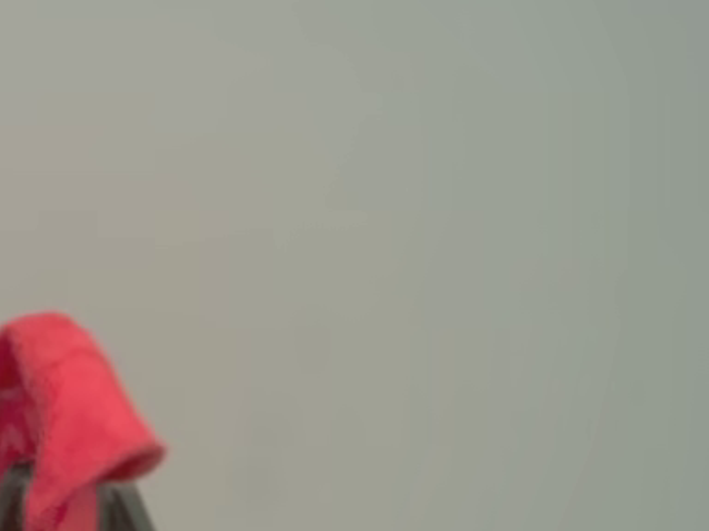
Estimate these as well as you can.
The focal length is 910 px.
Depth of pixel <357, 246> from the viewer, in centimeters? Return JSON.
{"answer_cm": 37.7}
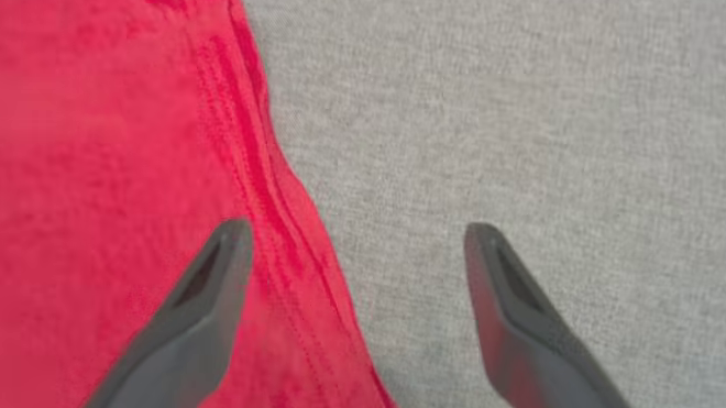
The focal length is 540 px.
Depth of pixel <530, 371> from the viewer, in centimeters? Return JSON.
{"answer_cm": 7.8}
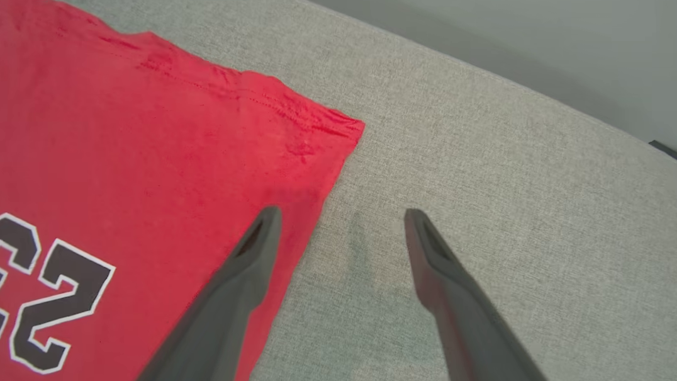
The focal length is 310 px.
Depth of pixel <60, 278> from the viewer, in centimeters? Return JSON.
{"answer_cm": 18.6}
